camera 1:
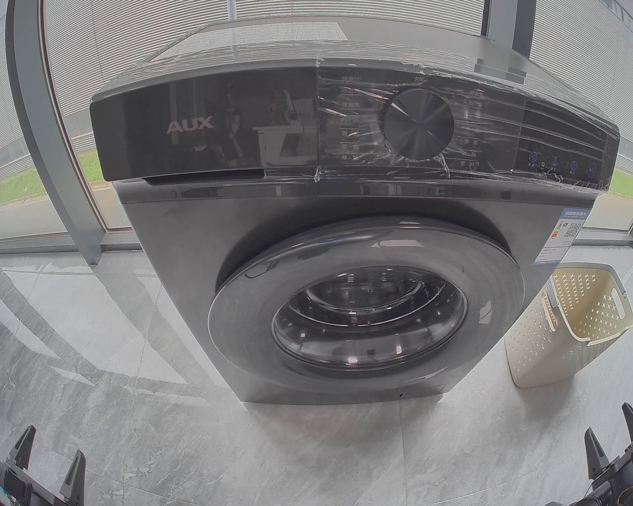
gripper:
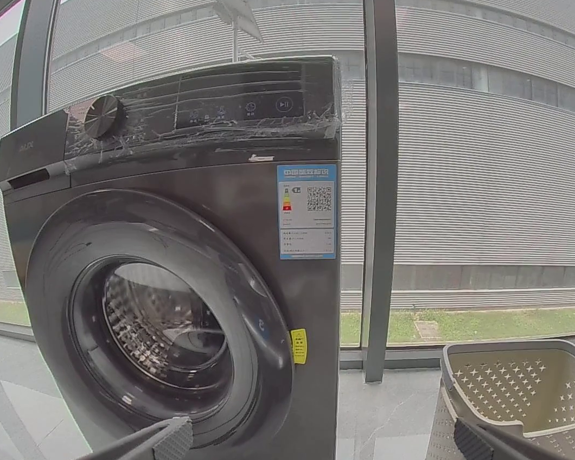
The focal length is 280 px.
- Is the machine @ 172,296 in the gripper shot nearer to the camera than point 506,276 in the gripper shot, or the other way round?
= machine @ 172,296 in the gripper shot
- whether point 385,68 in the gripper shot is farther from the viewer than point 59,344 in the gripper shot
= Yes
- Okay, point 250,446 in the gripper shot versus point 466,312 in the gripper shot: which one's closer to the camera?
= point 250,446 in the gripper shot
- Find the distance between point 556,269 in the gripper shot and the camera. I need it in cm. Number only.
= 86.0
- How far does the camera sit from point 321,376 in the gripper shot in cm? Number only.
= 35.9
